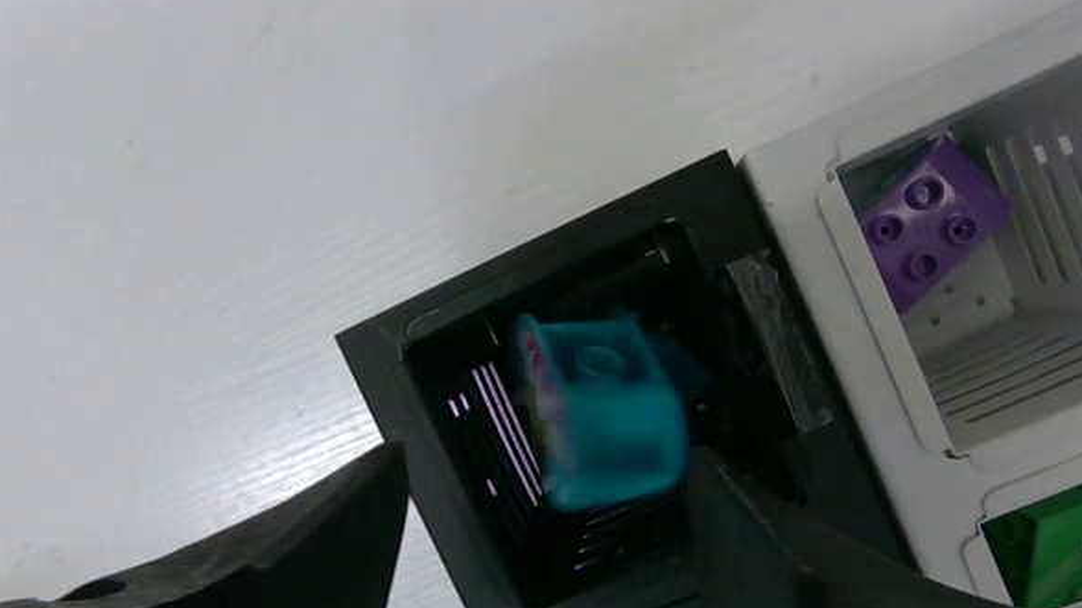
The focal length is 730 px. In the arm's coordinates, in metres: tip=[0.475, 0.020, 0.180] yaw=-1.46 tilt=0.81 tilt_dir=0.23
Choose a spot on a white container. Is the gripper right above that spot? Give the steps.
White container: at (1001, 395)
Where the gripper would land: (608, 391)
Gap right in the image ~ 0.115 m
Gap up in the image ~ 0.009 m
Image right, in the arm's axes = (cos(yaw), sin(yaw)) = (cos(-1.46), sin(-1.46)) = (0.111, -0.994)
Image up, in the arm's axes = (-sin(yaw), cos(yaw)) = (0.994, 0.111)
Move = gap right * image right + gap up * image up = 0.115 * (0.111, -0.994) + 0.009 * (0.994, 0.111) = (0.022, -0.113) m
Target = tip + move = (0.475, 0.020) + (0.022, -0.113) = (0.497, -0.093) m
Length of the move = sqrt(0.022**2 + (-0.113)**2) = 0.115 m
Lined up (within 0.02 m)? 0.115 >= 0.02, so no
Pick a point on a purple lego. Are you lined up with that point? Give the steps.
Purple lego: at (944, 209)
Where the gripper would land: (608, 391)
Gap right in the image ~ 0.112 m
Gap up in the image ~ 0.065 m
Image right, in the arm's axes = (cos(yaw), sin(yaw)) = (cos(-1.46), sin(-1.46)) = (0.111, -0.994)
Image up, in the arm's axes = (-sin(yaw), cos(yaw)) = (0.994, 0.111)
Move = gap right * image right + gap up * image up = 0.112 * (0.111, -0.994) + 0.065 * (0.994, 0.111) = (0.077, -0.104) m
Target = tip + move = (0.475, 0.020) + (0.077, -0.104) = (0.552, -0.084) m
Length of the move = sqrt(0.077**2 + (-0.104)**2) = 0.129 m
Lined up (within 0.02 m)? 0.129 >= 0.02, so no
